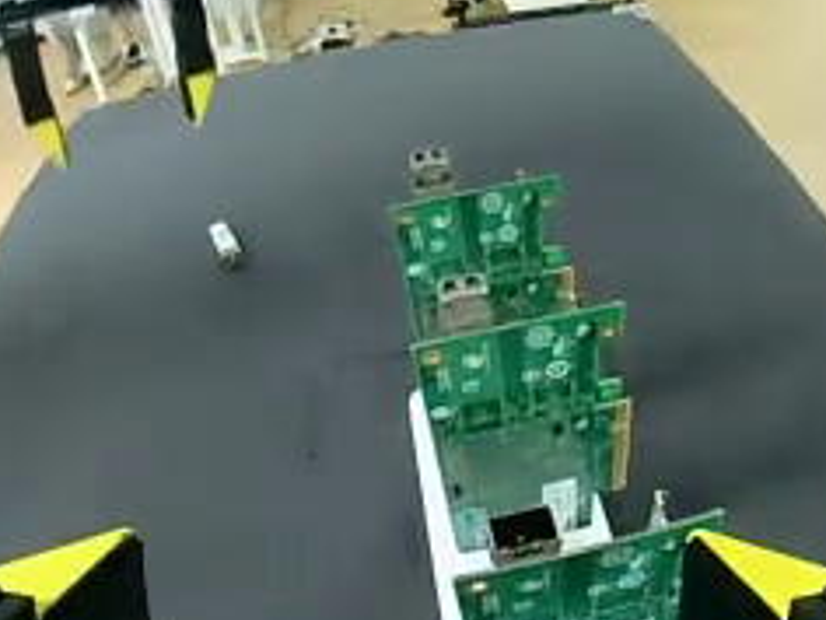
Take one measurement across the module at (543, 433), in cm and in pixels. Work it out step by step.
True size ≈ 6.6 cm
Opposite edges: (439, 455), (627, 417)
Apparent size = √((627 − 439)² + (455 − 417)²) = 192 px
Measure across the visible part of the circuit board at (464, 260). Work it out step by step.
True size ≈ 5.9 cm
Opposite edges: (402, 272), (550, 244)
Apparent size = √((550 − 402)² + (272 − 244)²) = 151 px
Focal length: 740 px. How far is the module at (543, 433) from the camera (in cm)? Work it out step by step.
Distance = focal length × true size / apparent size = 740 × 6.6 / 192 = 25.4 cm
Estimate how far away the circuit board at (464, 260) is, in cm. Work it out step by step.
Distance = focal length × true size / apparent size = 740 × 5.9 / 151 = 28.9 cm
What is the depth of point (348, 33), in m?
2.69
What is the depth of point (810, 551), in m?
0.28
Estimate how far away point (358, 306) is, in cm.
46.6
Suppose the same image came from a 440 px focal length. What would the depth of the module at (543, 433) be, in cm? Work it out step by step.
Distance = focal length × true size / apparent size = 440 × 6.6 / 192 = 15.1 cm
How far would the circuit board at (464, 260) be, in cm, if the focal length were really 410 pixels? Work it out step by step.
Distance = focal length × true size / apparent size = 410 × 5.9 / 151 = 16.0 cm
